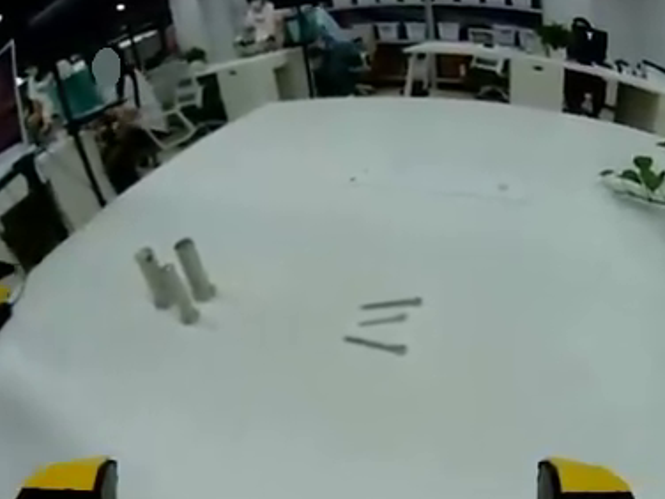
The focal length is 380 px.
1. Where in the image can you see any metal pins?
(x=174, y=276)
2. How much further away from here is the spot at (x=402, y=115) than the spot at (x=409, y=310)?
approx. 20.1 inches
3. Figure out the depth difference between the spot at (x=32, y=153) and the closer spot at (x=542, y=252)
approx. 6.8 inches
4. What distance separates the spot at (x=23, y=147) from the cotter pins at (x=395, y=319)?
approx. 28.9 inches
